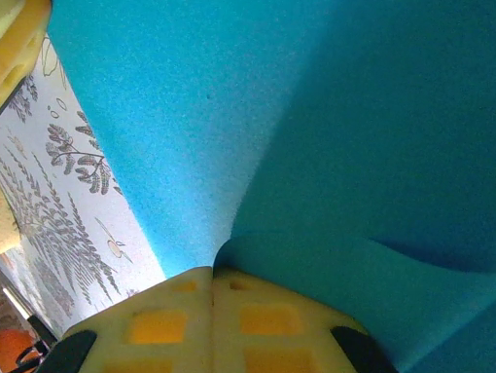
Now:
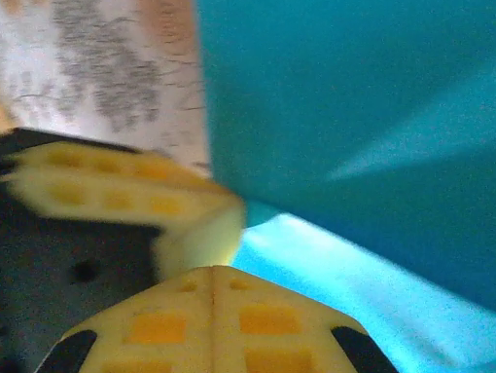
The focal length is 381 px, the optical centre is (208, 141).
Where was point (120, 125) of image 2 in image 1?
[23, 113]
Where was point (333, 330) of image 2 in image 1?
on the gripper
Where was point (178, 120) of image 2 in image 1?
[50, 89]
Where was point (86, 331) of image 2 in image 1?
on the gripper
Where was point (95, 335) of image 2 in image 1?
on the gripper
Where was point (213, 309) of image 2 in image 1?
on the gripper
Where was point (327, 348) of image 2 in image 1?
on the gripper
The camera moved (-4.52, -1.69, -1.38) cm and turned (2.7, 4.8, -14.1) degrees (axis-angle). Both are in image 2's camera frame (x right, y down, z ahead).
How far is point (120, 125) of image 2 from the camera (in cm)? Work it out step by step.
Same point in image 1: (23, 113)
Lens distortion: small
Corrected for the turn = (23, 113) rotated by (-2.7, -4.8, 14.1) degrees = (-6, 80)
Disparity in x = -6 - 120 = -126 px
Pixels from centre = -6 - 208 = -214 px
Depth = (focal length * move right - pixels from centre * move ahead) / disparity = (381 * (-4.52) - (-214) * (-1.38)) / (-126) = (-1722.12 - 295.32) / (-126) = -2017.44 / (-126) = 16.0 cm
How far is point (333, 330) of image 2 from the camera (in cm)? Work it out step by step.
Same point in image 1: it moves with the camera, so can't triangulate
Depth ~ 6.2 cm
